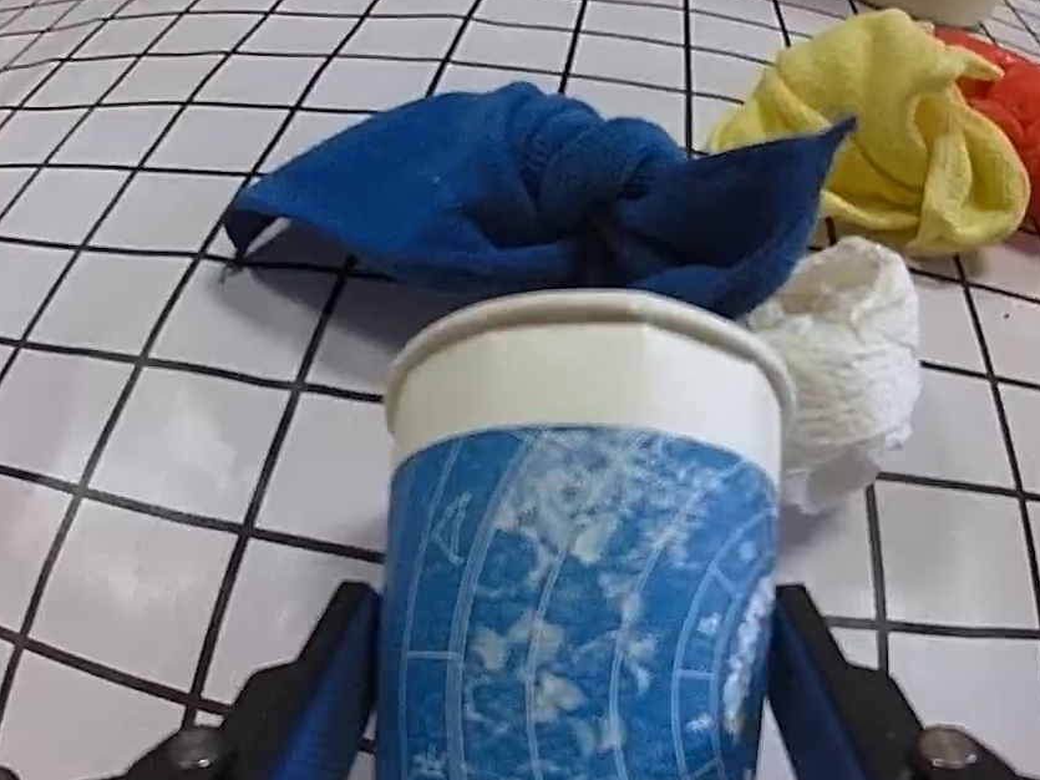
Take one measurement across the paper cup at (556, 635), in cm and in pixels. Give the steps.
Real size ≈ 5.2 cm
Opposite edges: (382, 619), (764, 654)
Size in the image = √((764 − 382)² + (654 − 619)²) = 384 px
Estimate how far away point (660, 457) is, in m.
0.09
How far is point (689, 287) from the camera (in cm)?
13.9
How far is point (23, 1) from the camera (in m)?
0.31
